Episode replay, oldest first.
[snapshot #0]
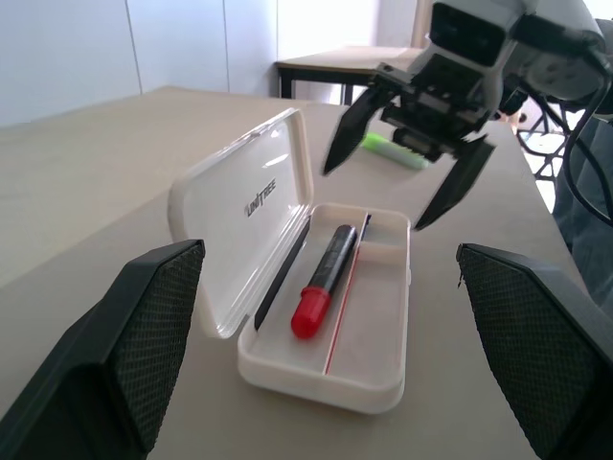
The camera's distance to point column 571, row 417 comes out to 6.1 cm.
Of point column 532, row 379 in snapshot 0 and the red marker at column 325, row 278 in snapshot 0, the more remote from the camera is the red marker at column 325, row 278 in snapshot 0.
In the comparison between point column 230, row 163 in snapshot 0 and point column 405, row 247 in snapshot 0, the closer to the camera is point column 230, row 163 in snapshot 0.
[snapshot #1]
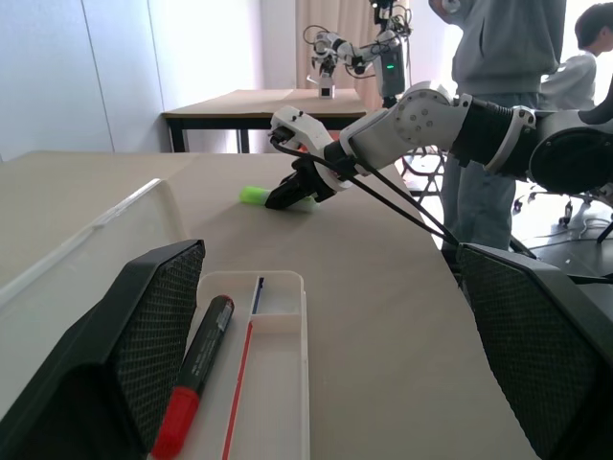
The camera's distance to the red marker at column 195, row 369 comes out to 24.3 cm.
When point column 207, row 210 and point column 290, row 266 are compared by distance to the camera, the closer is point column 290, row 266.
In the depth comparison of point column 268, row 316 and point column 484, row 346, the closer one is point column 484, row 346.
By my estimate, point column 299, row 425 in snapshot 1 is 21.8 cm from the camera.
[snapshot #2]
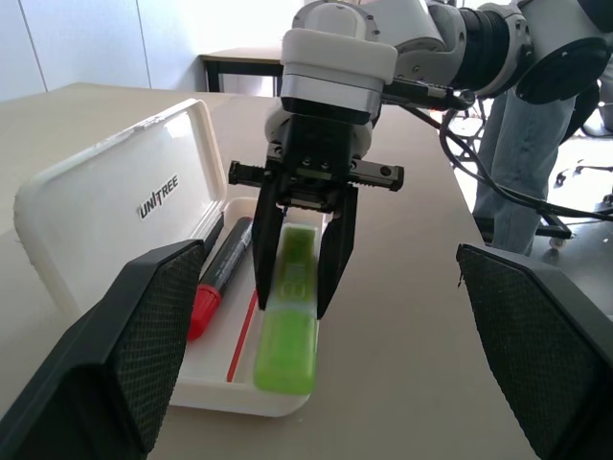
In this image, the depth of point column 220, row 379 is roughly 20.3 cm.
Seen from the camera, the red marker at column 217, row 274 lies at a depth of 27.1 cm.
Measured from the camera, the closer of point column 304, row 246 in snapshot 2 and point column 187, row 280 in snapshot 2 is point column 187, row 280 in snapshot 2.
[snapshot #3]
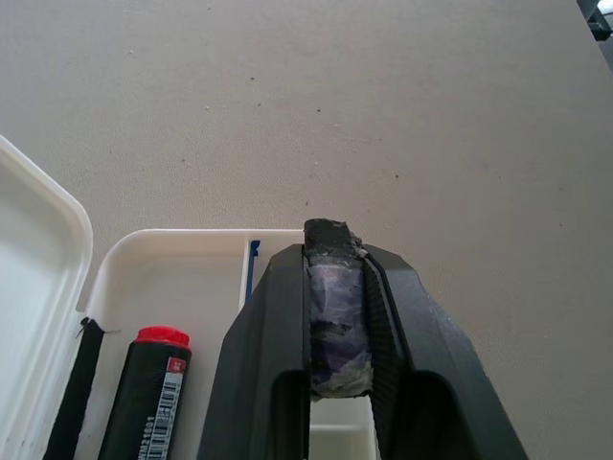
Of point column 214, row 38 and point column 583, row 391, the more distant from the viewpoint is point column 214, row 38.
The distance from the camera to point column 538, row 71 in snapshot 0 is 26.3 cm.
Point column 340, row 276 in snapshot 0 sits 27.8 cm from the camera.
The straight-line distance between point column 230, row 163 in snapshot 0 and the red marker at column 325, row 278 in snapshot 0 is 10.7 cm.
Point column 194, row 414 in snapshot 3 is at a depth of 14.4 cm.
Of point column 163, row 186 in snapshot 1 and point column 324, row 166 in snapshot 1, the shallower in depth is point column 163, row 186 in snapshot 1.
